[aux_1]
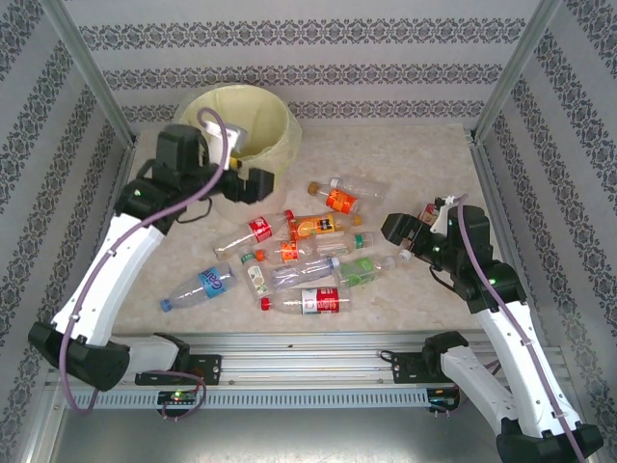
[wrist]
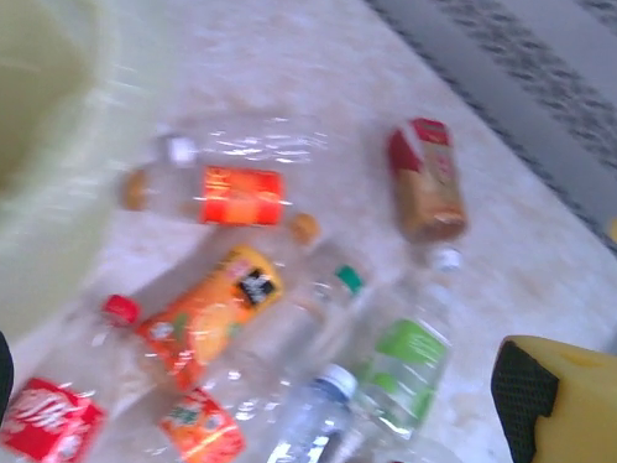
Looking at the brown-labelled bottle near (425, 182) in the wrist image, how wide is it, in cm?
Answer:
Around 6.9 cm.
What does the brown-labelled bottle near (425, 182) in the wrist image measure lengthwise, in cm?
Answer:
Around 14.5 cm.
